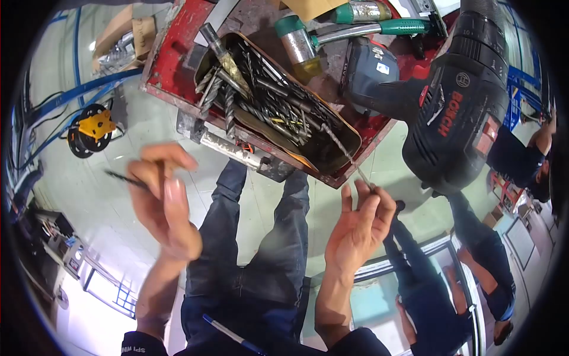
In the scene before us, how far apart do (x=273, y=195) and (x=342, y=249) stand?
0.98 m

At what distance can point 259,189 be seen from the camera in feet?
3.86

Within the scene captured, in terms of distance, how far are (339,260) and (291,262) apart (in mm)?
294

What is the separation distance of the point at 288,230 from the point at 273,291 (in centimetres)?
20.6

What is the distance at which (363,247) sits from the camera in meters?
0.21

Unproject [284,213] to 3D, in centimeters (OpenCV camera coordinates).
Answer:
(-0.6, 13.6, 61.1)

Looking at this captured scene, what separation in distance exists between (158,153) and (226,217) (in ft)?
1.55

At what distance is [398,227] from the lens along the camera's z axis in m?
1.23

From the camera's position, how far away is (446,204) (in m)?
1.37

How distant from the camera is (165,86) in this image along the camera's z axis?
0.726 ft

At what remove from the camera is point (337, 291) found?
0.817 ft

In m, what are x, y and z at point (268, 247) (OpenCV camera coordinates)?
(-0.054, 0.221, 0.512)

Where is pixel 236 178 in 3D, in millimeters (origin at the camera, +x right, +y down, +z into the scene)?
(-207, 21, 739)

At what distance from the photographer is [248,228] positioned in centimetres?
126.4

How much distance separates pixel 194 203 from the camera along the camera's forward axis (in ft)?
3.81

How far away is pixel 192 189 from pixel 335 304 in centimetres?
112.6

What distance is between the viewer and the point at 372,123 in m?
0.28
